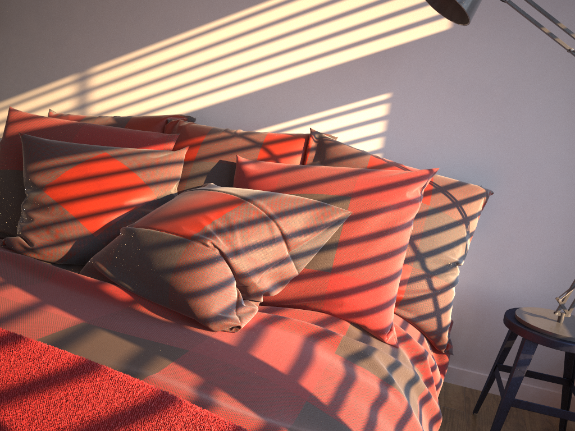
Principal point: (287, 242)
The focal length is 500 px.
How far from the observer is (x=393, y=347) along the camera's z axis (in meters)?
1.48

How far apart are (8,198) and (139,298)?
90 cm

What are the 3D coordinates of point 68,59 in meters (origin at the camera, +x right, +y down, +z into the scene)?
(-1.13, -0.95, 2.57)

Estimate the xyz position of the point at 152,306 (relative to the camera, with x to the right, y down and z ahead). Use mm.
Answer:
(-362, 171, 1332)

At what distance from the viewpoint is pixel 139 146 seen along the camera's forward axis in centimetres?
203

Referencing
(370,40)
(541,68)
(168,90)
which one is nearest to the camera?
(541,68)

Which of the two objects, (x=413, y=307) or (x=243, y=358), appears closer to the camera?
(x=243, y=358)

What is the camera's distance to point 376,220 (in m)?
1.55

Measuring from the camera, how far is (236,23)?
7.43ft

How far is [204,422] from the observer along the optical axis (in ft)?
2.40

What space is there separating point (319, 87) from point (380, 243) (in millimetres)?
982

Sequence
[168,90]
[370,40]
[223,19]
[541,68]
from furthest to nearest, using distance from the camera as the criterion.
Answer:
[168,90]
[223,19]
[370,40]
[541,68]

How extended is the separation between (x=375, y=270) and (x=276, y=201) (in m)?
0.36

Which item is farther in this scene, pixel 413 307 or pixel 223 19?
pixel 223 19

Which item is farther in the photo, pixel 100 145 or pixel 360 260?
pixel 100 145

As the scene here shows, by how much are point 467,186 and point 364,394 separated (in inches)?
43.2

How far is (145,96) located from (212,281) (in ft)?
5.09

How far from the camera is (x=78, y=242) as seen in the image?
64.0 inches

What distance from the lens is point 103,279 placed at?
148cm

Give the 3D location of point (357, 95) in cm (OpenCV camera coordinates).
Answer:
(30, -64, 216)

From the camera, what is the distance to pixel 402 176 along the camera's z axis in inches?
64.2

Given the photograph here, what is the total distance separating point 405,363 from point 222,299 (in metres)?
0.57

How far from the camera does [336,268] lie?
4.86 feet
